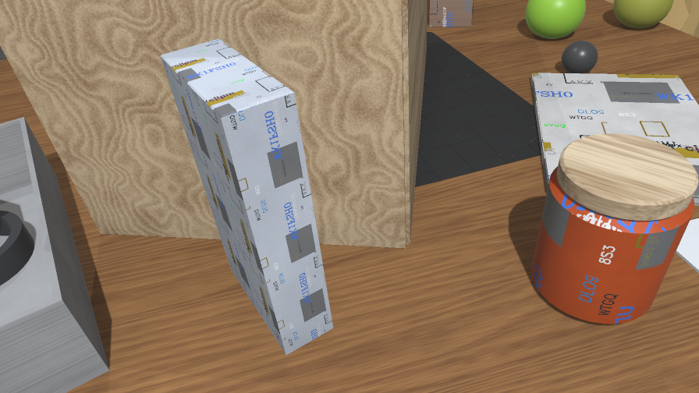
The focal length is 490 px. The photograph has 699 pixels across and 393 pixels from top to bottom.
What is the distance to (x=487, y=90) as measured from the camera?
2.052ft

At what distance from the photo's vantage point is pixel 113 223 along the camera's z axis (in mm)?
449

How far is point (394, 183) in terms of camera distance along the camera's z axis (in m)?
0.372

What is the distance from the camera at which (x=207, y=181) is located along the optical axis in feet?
1.076

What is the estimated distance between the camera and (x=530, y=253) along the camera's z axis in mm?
396

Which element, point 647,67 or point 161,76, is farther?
point 647,67

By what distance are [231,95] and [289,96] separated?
2.9 cm

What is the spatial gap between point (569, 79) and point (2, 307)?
0.638 m

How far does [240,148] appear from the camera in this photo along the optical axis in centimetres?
23.8

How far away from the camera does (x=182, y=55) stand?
0.290m

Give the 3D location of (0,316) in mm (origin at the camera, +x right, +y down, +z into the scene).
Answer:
(-275, 94, 386)

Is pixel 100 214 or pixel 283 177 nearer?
pixel 283 177

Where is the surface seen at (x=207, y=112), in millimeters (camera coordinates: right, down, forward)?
(-71, -42, 245)

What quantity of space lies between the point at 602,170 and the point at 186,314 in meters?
0.308

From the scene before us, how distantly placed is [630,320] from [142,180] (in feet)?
1.263

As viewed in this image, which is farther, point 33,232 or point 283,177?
point 33,232

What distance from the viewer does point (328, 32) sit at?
307 mm
